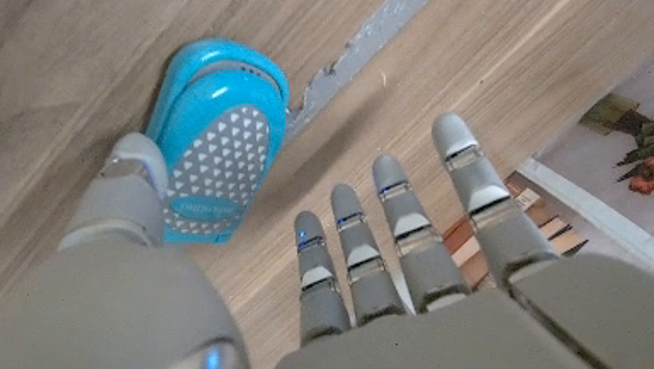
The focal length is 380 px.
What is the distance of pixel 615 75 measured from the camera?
394 millimetres

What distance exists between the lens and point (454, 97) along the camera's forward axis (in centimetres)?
27.0

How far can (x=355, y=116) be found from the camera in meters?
0.23

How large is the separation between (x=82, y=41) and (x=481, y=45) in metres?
0.22

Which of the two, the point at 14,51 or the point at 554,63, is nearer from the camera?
the point at 14,51

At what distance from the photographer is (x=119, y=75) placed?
5.50 inches

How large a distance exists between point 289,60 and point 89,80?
0.273ft

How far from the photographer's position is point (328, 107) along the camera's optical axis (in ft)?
0.69

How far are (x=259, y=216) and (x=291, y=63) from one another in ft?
0.30

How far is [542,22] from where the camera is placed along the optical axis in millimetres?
274

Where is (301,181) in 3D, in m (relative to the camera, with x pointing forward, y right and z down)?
(0.234, -0.017, -0.001)

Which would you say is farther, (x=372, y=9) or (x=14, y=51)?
(x=372, y=9)

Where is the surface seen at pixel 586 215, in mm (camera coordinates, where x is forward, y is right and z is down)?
(358, 233, 27)

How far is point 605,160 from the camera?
0.38 meters

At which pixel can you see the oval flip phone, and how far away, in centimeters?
(211,143), 14.2 centimeters

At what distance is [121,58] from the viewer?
13.7 centimetres

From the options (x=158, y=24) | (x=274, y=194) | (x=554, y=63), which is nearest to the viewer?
(x=158, y=24)

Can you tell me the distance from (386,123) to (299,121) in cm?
6.7
